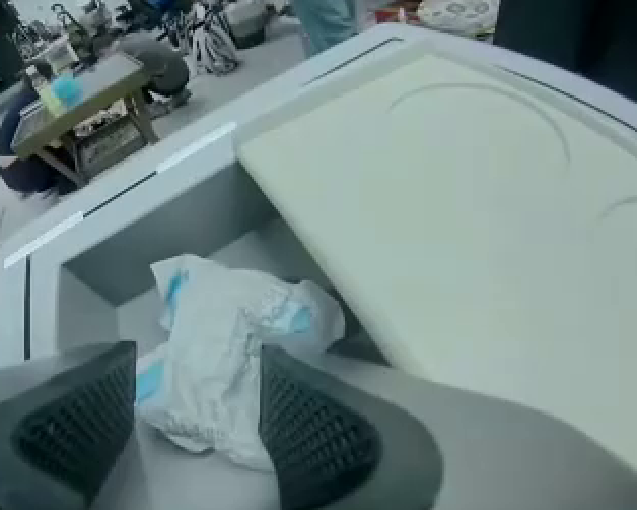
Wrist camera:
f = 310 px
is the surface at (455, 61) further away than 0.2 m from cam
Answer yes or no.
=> yes
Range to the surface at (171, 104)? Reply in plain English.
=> The surface at (171, 104) sits 196.1 cm from the camera.
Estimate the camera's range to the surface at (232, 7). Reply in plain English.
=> The estimated depth of the surface at (232, 7) from the camera is 212.8 cm.
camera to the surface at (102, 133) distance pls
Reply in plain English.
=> From the lens, the surface at (102, 133) is about 124.3 cm away.
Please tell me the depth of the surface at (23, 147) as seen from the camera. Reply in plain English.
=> In this image, the depth of the surface at (23, 147) is roughly 70.5 cm.
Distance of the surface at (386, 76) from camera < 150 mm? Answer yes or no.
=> no
